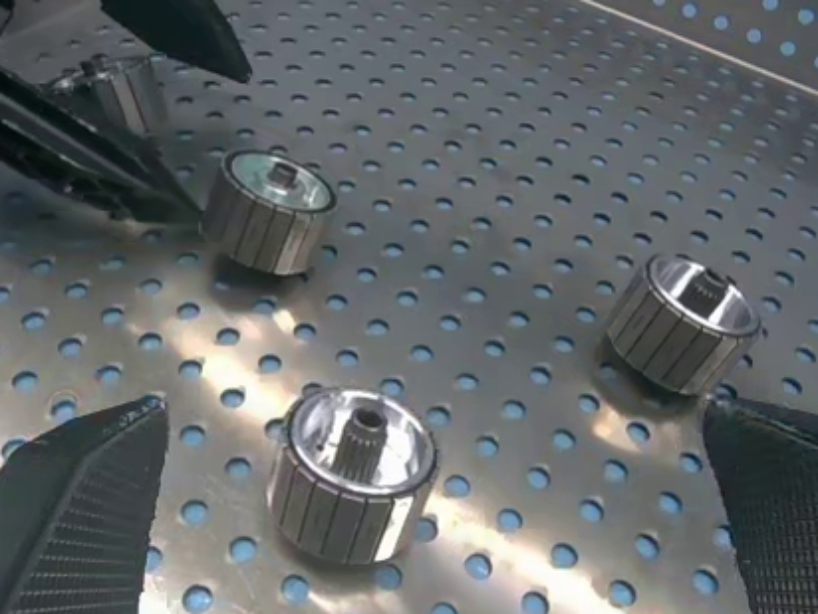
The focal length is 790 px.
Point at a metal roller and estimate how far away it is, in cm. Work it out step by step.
Location: (354, 471)
Endpoints: (278, 458), (426, 496)
Apparent size = √((426 − 278)² + (496 − 458)²) = 153 px
True size ≈ 3.4 cm
Depth = focal length × true size ÷ apparent size = 790 × 3.4 ÷ 153 = 17.6 cm
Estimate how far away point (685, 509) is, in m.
0.21
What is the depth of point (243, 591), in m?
0.18
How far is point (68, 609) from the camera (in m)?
0.07
